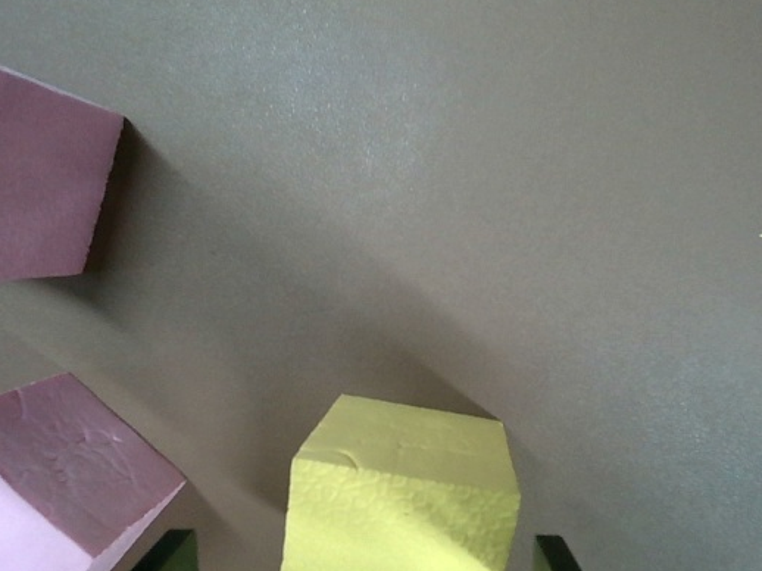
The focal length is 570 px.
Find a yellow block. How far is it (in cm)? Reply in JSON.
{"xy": [402, 518], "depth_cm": 14.7}
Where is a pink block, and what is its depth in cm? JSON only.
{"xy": [19, 152], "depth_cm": 16.0}
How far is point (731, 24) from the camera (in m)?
0.175
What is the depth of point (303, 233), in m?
0.200
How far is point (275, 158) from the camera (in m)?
0.196
